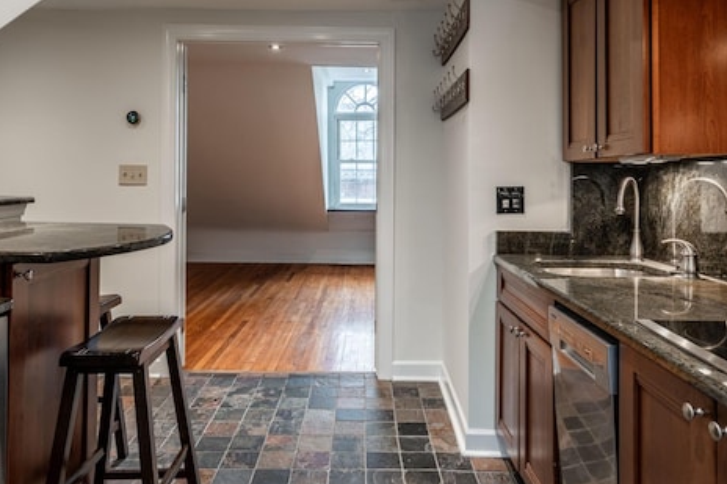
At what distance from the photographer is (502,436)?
2.28m

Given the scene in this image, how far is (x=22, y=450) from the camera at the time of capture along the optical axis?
5.22ft

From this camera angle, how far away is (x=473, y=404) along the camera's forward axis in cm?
239

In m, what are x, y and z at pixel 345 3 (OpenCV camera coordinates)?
(-0.10, -1.39, 2.98)

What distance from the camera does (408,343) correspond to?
323cm

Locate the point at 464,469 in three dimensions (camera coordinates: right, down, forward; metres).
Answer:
(0.42, 0.94, 2.26)

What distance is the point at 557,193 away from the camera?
2.31 metres

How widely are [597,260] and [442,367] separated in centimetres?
131

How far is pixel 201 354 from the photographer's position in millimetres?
3678

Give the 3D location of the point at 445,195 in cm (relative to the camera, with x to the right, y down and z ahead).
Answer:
(48, -28, 303)

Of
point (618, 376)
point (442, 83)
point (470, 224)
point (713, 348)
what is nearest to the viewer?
point (713, 348)

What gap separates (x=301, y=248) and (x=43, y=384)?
5.81 m

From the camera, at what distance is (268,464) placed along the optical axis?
2.28 m

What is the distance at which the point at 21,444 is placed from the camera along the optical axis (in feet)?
5.18

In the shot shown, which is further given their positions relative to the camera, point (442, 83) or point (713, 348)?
point (442, 83)

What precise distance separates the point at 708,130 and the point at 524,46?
904mm

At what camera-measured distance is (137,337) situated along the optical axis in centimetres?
169

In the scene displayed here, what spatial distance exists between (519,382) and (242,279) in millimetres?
4940

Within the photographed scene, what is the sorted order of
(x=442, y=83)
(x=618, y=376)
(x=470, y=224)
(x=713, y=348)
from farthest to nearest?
(x=442, y=83) > (x=470, y=224) > (x=618, y=376) > (x=713, y=348)

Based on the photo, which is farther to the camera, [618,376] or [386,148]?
[386,148]

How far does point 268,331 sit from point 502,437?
241 centimetres

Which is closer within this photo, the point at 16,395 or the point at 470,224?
the point at 16,395

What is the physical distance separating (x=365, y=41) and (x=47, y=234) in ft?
6.82
